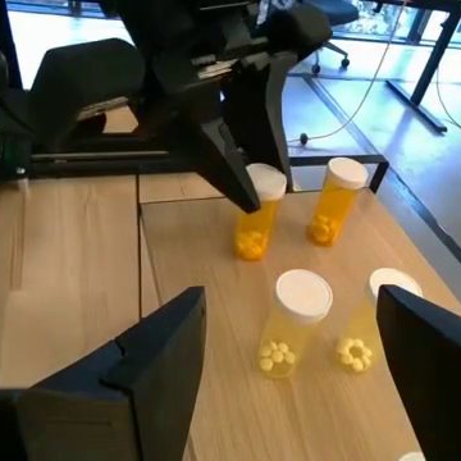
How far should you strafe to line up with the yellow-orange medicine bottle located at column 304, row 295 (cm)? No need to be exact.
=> 1cm to the right
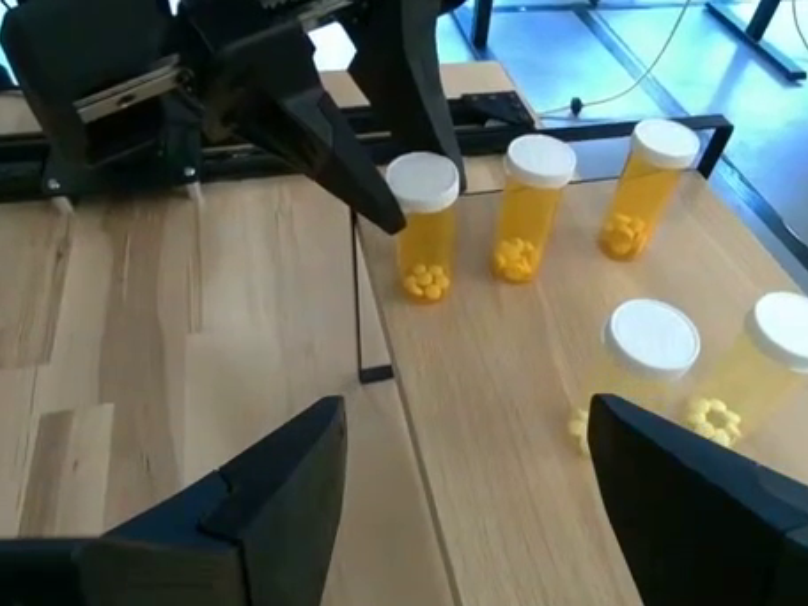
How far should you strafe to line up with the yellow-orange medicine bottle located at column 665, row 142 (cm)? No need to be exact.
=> 9cm to the right
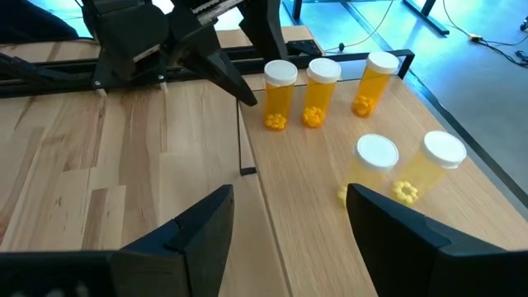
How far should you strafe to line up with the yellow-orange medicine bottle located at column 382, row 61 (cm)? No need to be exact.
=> 9cm to the right
